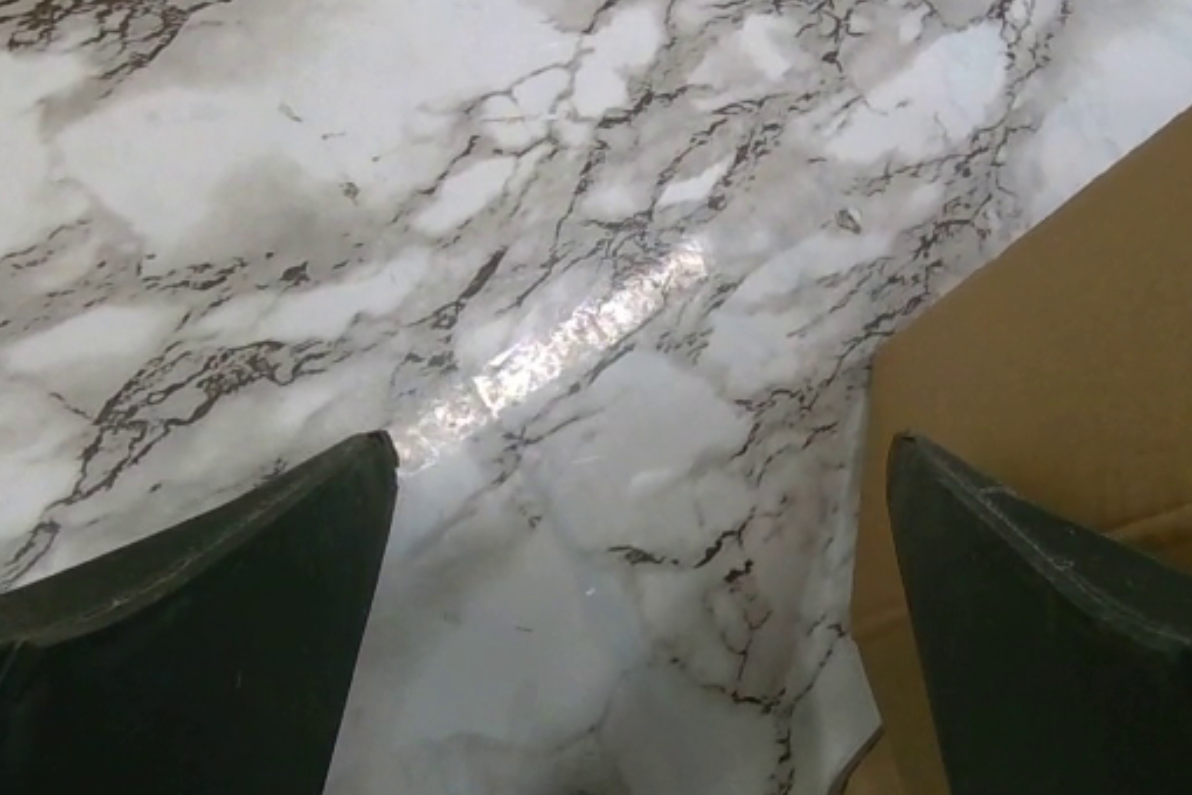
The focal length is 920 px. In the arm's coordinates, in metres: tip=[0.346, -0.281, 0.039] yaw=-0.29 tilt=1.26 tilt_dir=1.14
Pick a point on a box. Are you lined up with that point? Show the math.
Box: pixel (1181, 365)
Where the gripper would land, going straight down: (595, 483)
Error right in the image: about 0.051 m
Error up in the image: about 0.003 m
Image right, in the arm's axes = (cos(yaw), sin(yaw)) = (cos(-0.29), sin(-0.29)) = (0.958, -0.286)
Image up, in the arm's axes = (-sin(yaw), cos(yaw)) = (0.286, 0.958)
Move = error right * image right + error up * image up = 0.051 * (0.958, -0.286) + 0.003 * (0.286, 0.958) = (0.050, -0.012) m
Goal = tip + move = (0.346, -0.281) + (0.050, -0.012) = (0.396, -0.293) m
Distance to move = sqrt(0.050^2 + (-0.012)^2) = 0.051 m
Lined up (within 0.02 m)? 0.051 >= 0.02, so no
